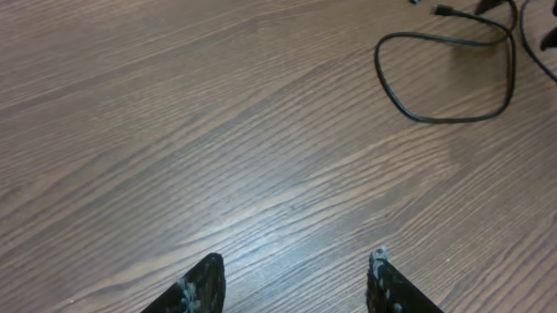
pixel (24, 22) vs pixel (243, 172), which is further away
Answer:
The more distant is pixel (24, 22).
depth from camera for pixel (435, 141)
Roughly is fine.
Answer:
Close to 390 millimeters.
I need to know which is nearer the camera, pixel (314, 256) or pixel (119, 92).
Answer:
Pixel (314, 256) is nearer.
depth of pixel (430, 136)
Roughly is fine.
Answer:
Roughly 393 millimeters.
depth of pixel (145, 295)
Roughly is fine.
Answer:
Somewhere near 310 millimeters.
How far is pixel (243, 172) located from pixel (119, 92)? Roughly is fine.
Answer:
Roughly 166 millimeters.
